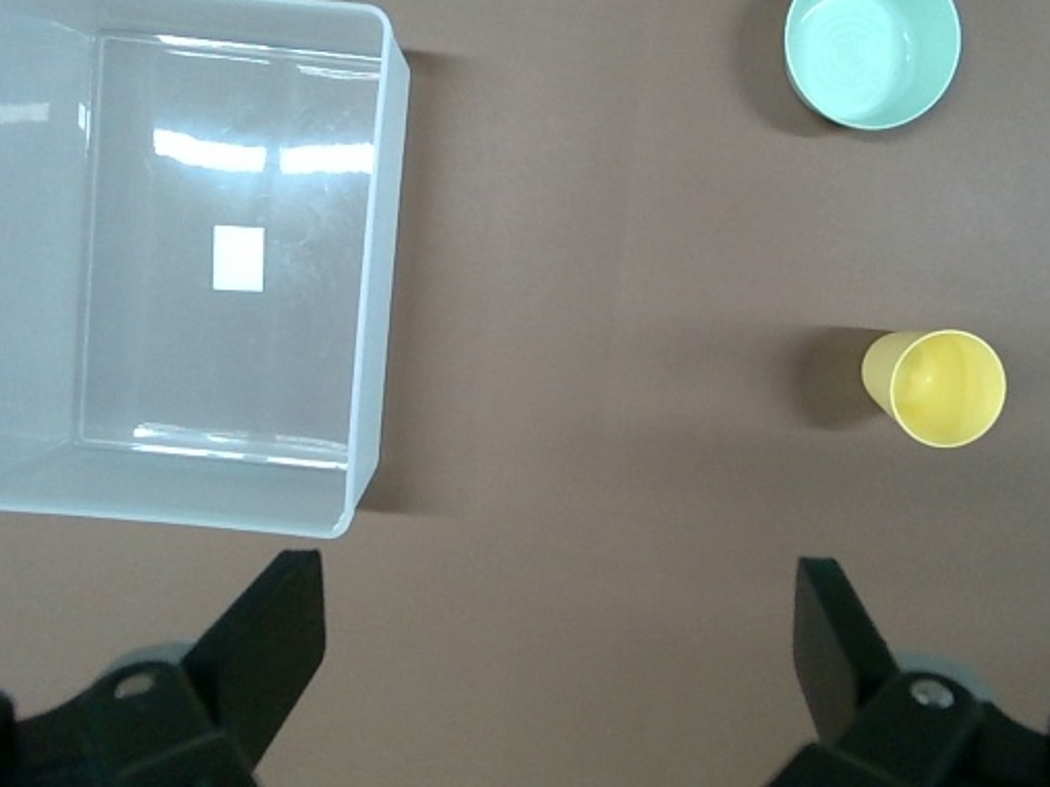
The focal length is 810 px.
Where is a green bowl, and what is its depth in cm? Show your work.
Pixel: (875, 42)
Opposite edges: (785, 39), (959, 39)
Size in pixels = 959 - 785 = 174 px
True size ≈ 11.7 cm
Distance = focal length · true size / size in pixels = 810 · 11.7 / 174 = 54.5 cm
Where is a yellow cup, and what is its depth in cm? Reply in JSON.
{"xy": [939, 382], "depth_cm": 57.9}
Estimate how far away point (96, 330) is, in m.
0.568
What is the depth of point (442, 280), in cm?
57.6
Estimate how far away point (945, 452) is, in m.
0.600
